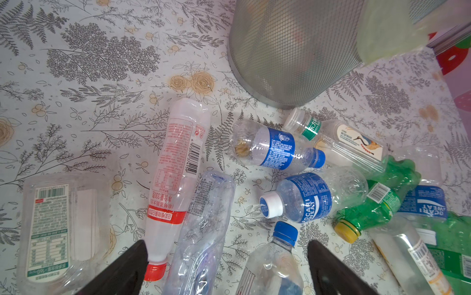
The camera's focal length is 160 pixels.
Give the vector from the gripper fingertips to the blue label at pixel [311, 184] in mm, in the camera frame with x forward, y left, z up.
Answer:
(132, -114, 12)
